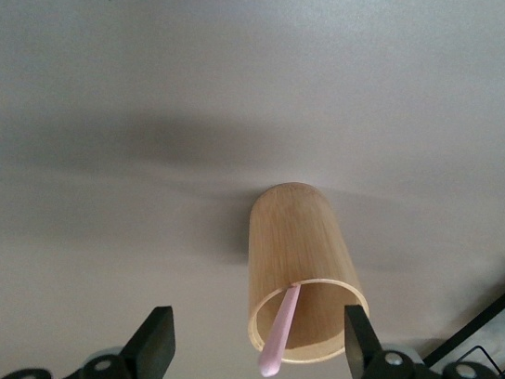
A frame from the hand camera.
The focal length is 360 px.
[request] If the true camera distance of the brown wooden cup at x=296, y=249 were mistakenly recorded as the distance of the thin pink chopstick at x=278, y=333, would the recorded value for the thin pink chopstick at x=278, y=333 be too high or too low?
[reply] too high
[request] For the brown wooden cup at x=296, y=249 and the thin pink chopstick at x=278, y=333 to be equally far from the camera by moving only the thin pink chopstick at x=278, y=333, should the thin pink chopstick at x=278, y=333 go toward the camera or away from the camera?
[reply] away from the camera
